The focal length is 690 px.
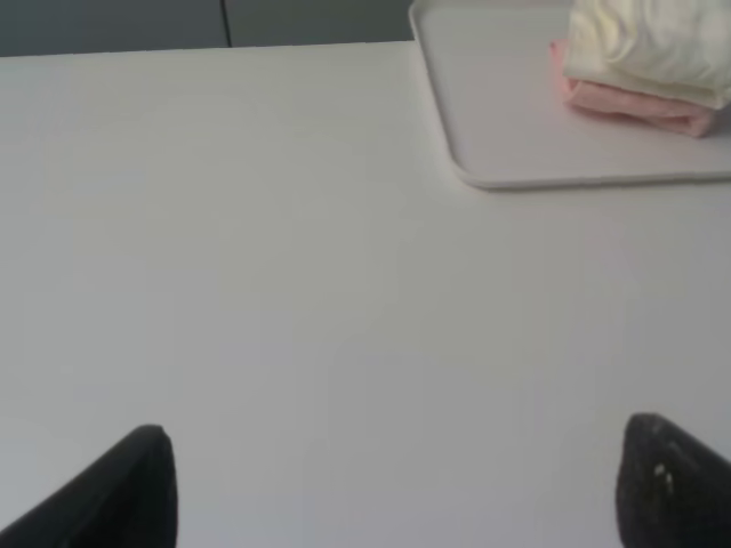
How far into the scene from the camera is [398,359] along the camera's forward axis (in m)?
0.42

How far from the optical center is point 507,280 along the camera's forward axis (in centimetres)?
47.1

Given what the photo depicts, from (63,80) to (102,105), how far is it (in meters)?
0.05

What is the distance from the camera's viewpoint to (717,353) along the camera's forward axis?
443 mm

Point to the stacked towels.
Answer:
[647, 50]

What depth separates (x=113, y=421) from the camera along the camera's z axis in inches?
15.20

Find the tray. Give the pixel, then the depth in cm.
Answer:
(490,126), 57.6 cm

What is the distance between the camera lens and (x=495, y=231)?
50.0 cm

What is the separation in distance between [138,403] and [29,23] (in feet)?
1.32

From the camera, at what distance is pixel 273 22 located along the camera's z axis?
657 mm

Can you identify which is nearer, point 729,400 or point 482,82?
point 729,400

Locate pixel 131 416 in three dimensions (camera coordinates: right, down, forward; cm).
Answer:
(-12.9, 8.1, 38.9)

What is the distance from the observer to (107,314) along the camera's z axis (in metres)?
0.43

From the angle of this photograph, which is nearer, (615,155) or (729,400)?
(729,400)

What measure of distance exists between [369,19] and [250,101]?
0.544 feet

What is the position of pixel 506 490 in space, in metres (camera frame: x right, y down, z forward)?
(0.076, 0.118, 0.375)

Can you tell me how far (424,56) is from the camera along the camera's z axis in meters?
0.62

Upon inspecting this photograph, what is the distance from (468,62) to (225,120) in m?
0.23
